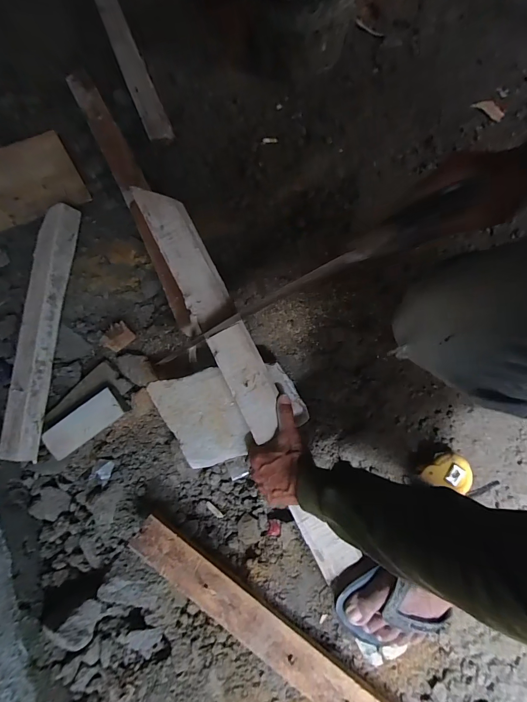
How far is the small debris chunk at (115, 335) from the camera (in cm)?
66.0
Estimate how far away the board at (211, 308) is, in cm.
50.9
